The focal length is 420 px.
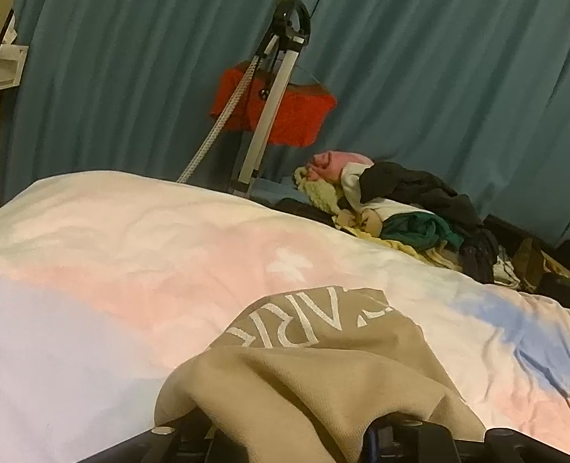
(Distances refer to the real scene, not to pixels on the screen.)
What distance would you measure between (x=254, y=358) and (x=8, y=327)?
251 mm

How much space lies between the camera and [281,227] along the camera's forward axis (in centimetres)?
59.3

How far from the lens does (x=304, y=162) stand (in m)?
1.59

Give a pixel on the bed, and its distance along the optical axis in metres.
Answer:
(54,318), 0.283 metres

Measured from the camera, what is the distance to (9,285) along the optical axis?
0.947 feet

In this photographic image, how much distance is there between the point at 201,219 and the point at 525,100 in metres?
1.60

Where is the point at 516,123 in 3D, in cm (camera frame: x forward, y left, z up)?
(155.5, -97.0, 50.7)

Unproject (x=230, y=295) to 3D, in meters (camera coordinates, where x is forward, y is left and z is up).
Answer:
(0.415, 0.056, -0.064)

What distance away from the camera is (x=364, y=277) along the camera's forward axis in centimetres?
56.9

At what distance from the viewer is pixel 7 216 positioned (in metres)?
0.39

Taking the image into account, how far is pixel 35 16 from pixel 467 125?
5.964 ft

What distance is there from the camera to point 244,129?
111.9 centimetres

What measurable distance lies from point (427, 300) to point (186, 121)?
121.0cm

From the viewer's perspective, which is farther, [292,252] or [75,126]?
[75,126]

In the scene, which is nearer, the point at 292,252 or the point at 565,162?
the point at 292,252

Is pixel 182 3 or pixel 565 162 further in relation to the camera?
pixel 565 162

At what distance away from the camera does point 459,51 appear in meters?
1.49

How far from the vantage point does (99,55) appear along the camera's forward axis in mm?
1359
